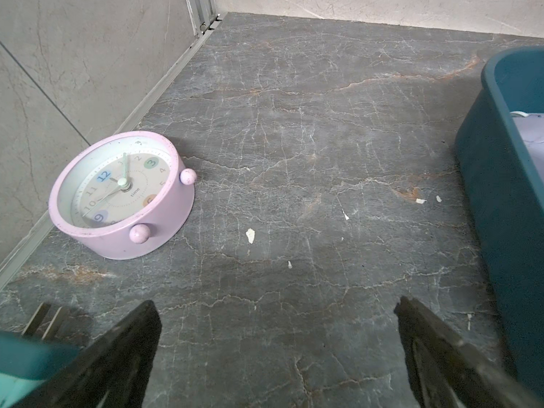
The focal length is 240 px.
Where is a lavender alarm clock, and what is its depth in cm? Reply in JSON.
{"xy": [123, 190], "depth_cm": 17.5}
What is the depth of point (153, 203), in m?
0.154
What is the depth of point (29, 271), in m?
0.170
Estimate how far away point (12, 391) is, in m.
0.113
